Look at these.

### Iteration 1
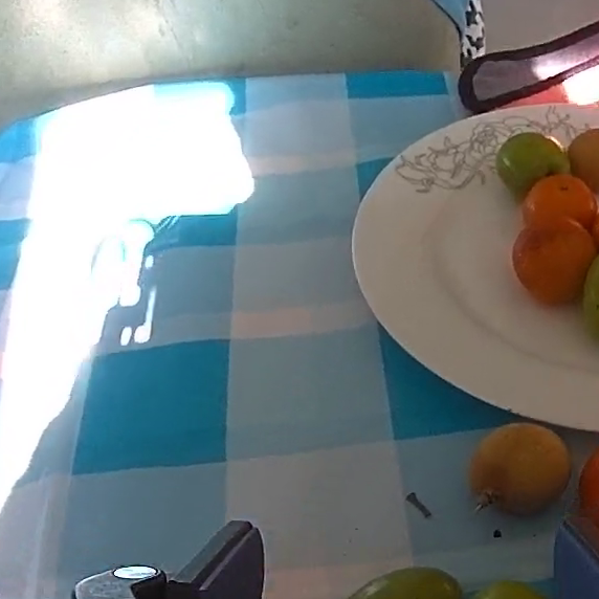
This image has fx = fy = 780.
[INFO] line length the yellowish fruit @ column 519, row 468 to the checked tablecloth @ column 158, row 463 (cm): 12.0

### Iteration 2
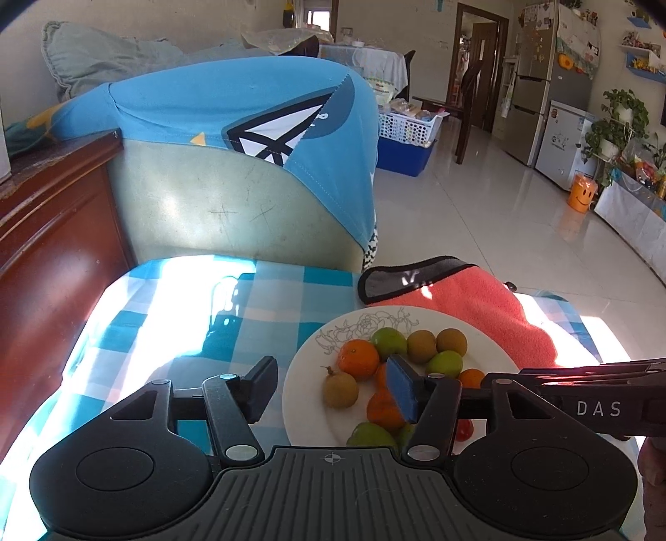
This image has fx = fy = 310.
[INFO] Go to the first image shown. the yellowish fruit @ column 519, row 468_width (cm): 2.9
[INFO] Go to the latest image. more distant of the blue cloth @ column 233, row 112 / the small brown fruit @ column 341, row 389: blue cloth
